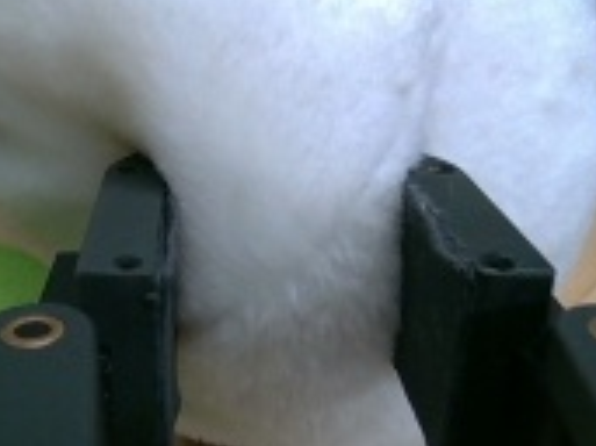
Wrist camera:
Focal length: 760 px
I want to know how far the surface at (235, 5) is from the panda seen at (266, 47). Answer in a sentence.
The vector from the surface at (235, 5) to the panda seen at (266, 47) has a length of 0.6 centimeters.
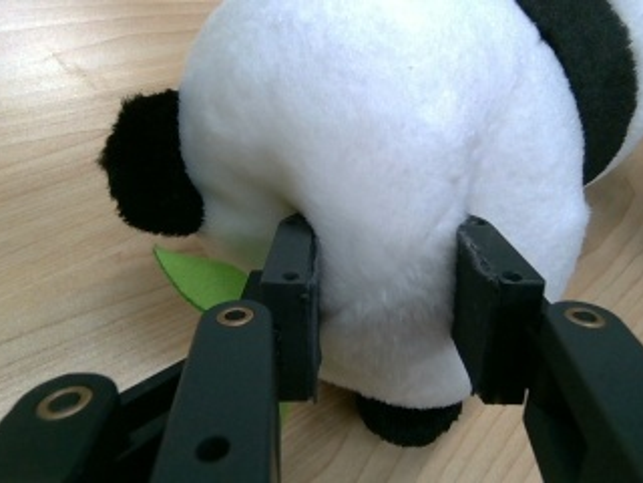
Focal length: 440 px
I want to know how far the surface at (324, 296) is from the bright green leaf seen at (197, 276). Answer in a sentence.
The vector from the surface at (324, 296) to the bright green leaf seen at (197, 276) has a length of 5.8 centimeters.
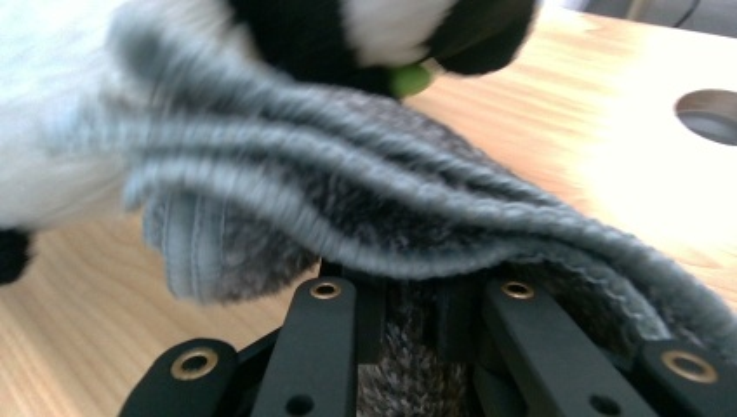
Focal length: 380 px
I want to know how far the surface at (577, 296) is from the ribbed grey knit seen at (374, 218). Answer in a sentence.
The vector from the surface at (577, 296) to the ribbed grey knit seen at (374, 218) has a length of 4.4 centimeters.
